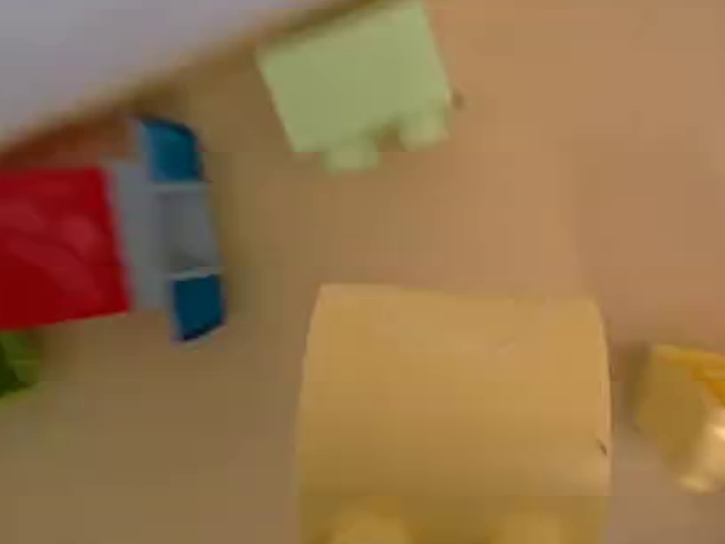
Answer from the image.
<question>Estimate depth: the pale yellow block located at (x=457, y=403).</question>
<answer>about 7cm</answer>
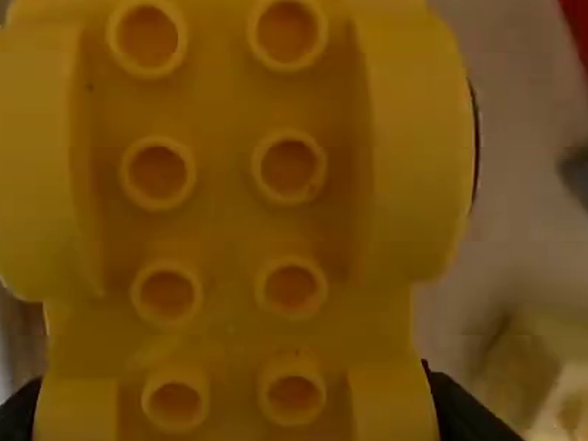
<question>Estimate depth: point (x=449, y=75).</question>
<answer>about 6cm</answer>
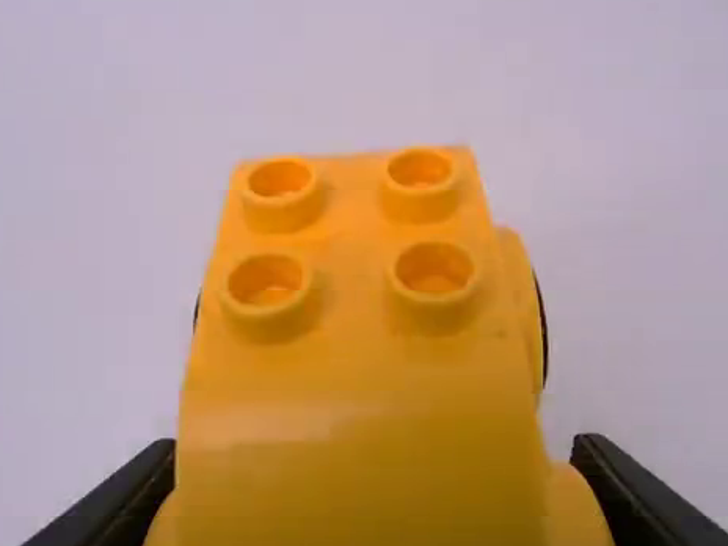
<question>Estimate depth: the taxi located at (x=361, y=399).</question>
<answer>about 6cm</answer>
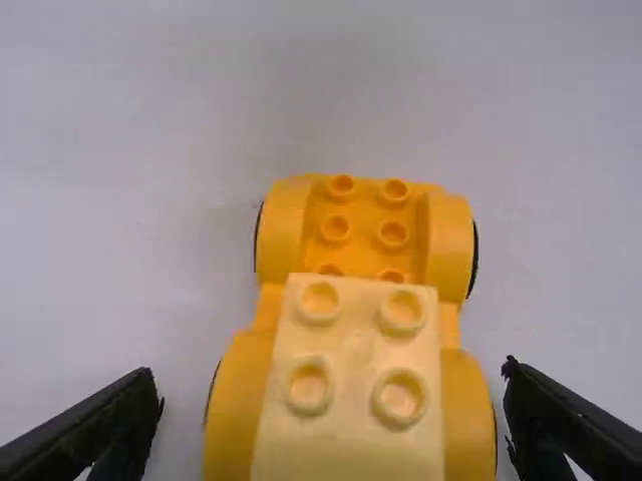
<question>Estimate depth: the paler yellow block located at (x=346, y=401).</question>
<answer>about 7cm</answer>
